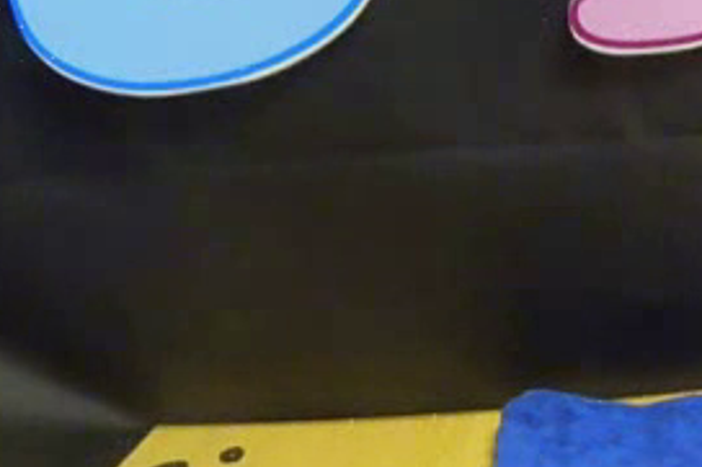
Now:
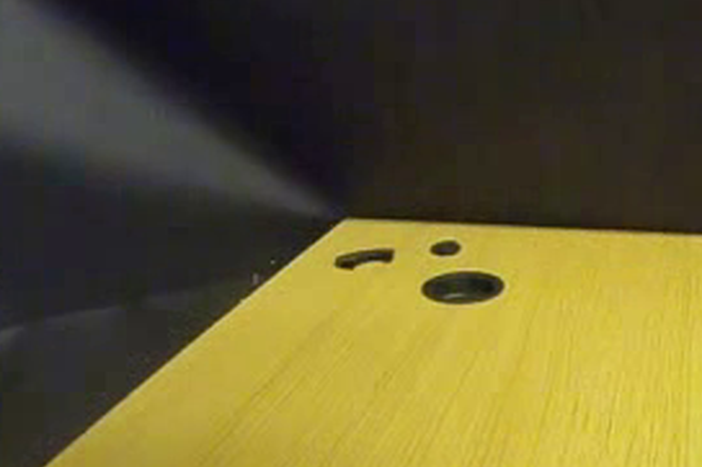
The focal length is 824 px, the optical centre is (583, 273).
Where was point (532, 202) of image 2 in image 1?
[306, 402]
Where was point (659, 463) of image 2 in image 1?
out of view
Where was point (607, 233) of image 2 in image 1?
[364, 422]
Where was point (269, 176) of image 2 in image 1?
[85, 401]
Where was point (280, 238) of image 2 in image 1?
[104, 450]
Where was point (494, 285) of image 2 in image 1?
out of view
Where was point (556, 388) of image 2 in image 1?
out of view
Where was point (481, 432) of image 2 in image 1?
out of view
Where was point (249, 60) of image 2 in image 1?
[33, 314]
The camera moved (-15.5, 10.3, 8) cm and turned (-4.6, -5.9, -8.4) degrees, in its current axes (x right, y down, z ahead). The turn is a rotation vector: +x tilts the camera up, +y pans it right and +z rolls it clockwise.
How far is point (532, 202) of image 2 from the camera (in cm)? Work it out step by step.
Match in image 1: (306, 402)
Lens distortion: too large to triangulate
Depth by eye: about 61.7 cm
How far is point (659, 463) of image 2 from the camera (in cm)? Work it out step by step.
Match in image 1: out of view, so can't triangulate
Depth by eye: about 36.0 cm
